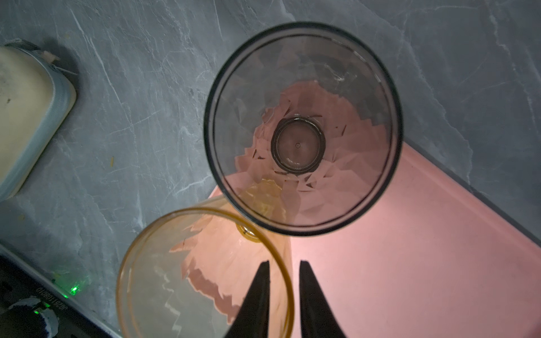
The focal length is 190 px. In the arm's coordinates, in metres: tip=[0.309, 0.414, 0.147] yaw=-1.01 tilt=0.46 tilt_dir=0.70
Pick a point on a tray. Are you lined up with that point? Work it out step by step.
Tray: at (410, 263)
Going straight down, the gripper lands at: (287, 210)
Offset right in the image ≈ 0.139 m
Offset up in the image ≈ -0.055 m
Image right, in the arm's axes = (cos(yaw), sin(yaw)) = (cos(-1.01), sin(-1.01)) = (0.532, -0.847)
Image up, in the arm's axes = (-sin(yaw), cos(yaw)) = (0.847, 0.532)
Move = offset right × image right + offset up × image up = 0.139 × (0.532, -0.847) + (-0.055) × (0.847, 0.532) = (0.027, -0.147) m
New position = tip + move = (0.309, 0.414) + (0.027, -0.147) = (0.336, 0.267) m
Distance to move = √(0.027² + (-0.147)²) = 0.149 m
Lined up (within 0.02 m)? 0.149 ≥ 0.02, so no
